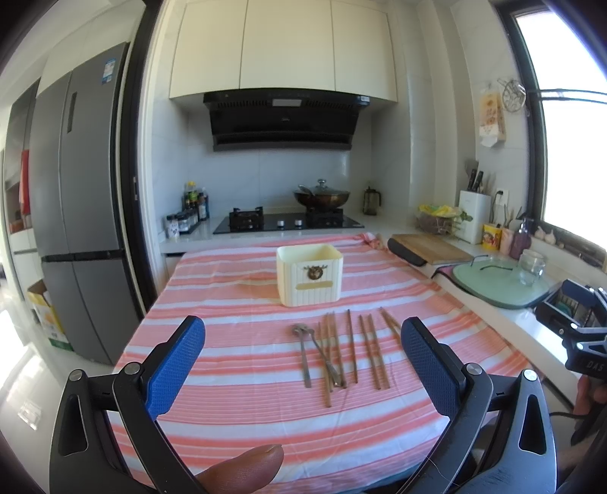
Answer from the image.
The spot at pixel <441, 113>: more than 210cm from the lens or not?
No.
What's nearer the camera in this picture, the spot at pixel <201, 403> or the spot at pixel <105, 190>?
spot at pixel <201, 403>
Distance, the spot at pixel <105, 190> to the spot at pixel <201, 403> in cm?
98.4
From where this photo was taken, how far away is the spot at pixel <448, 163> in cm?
100.5
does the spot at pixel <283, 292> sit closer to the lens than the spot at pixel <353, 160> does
Yes.
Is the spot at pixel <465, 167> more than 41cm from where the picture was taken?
Yes.
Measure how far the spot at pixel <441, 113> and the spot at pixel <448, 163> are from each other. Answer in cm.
29.8
